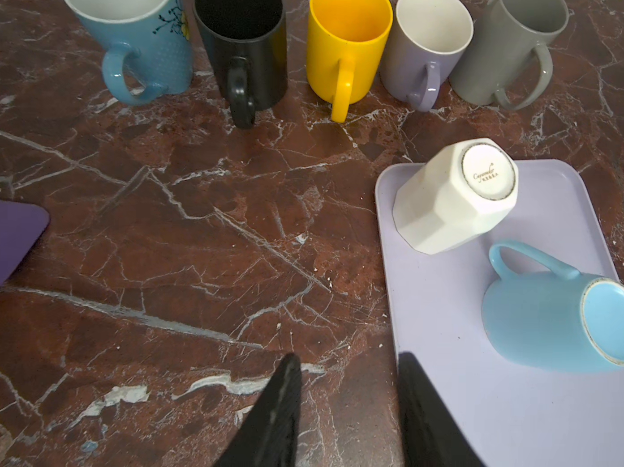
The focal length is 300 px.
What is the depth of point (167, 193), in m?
0.301
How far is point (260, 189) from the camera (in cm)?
31.8
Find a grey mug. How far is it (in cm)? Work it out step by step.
Pixel: (513, 38)
Edges: (474, 26), (552, 62)
Size in the image = √((552 − 474)² + (62 − 26)²) = 86 px
True size ≈ 8.8 cm
Distance from the camera = focal length × true size ÷ size in the image = 300 × 8.8 ÷ 86 = 30.7 cm
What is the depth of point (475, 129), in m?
0.393
